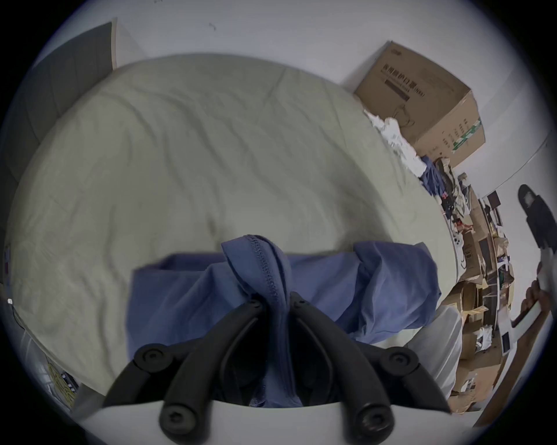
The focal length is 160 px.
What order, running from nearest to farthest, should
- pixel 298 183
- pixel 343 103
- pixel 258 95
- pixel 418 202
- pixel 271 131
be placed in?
pixel 298 183
pixel 271 131
pixel 258 95
pixel 418 202
pixel 343 103

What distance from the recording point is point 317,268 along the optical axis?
176 mm

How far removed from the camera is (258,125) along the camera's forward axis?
0.912 feet

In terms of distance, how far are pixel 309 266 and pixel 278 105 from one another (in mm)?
379

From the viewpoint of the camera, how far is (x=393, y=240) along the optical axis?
0.914 ft

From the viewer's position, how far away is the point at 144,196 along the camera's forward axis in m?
0.162

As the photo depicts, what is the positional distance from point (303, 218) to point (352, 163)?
0.208 metres

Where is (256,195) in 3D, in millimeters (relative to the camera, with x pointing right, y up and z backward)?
(-29, 36, -214)

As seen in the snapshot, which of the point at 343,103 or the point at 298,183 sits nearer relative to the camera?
the point at 298,183

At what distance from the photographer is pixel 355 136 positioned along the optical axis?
0.403 metres

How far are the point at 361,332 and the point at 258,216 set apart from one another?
0.182 m

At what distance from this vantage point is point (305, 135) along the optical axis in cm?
31.2

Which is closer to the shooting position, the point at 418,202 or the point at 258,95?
the point at 258,95

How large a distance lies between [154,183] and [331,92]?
773 mm

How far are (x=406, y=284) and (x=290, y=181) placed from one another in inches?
8.55

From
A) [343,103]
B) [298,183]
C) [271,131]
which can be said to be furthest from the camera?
[343,103]

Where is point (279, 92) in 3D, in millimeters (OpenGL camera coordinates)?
(3, 380, -382)

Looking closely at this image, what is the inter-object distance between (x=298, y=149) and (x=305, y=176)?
66 millimetres

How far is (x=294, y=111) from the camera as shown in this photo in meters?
0.347

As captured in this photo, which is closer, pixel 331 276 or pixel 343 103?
pixel 331 276

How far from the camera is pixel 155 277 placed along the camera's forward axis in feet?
0.417

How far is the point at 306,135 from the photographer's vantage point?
0.312 meters

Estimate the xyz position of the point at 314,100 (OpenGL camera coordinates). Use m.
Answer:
(0.118, 0.400, -0.433)
